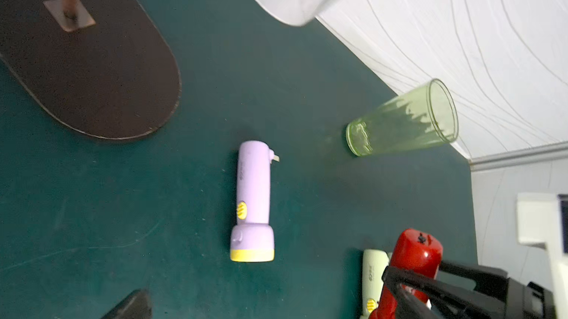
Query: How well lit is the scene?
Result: The scene is well lit, with the objects easy to make out.
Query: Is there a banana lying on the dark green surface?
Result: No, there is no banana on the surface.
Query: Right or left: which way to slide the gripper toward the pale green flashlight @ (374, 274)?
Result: I'd say right.
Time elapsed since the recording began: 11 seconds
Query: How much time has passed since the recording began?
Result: 11 seconds
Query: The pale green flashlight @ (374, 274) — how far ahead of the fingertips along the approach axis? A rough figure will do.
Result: About 8 inches along the axis.
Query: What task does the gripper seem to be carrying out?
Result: It seems to be picking up or placing a red object on a dark green surface.
